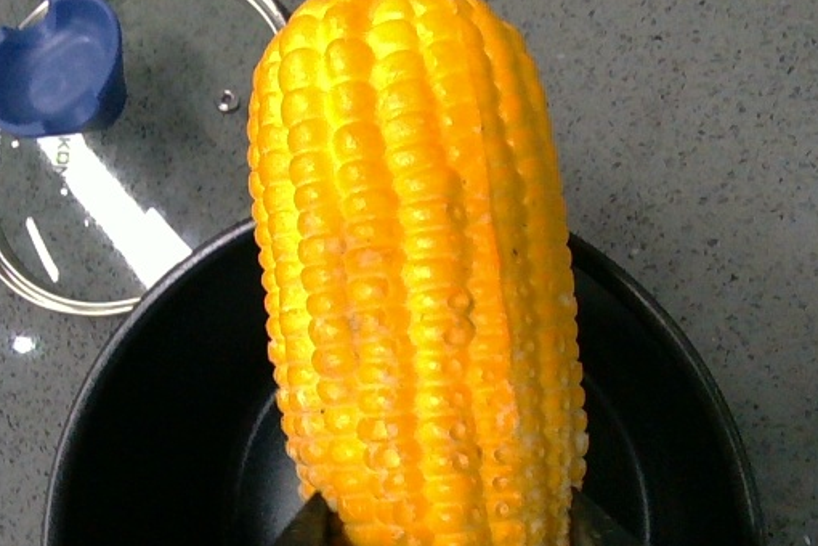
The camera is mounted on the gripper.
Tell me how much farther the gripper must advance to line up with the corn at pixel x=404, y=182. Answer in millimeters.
It's 12 millimeters.

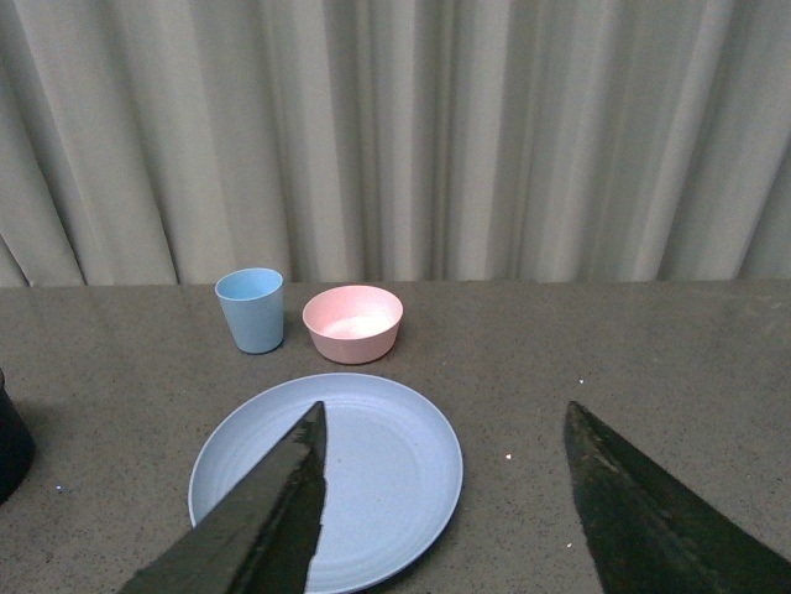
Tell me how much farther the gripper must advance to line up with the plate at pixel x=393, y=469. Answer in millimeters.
It's 220 millimeters.

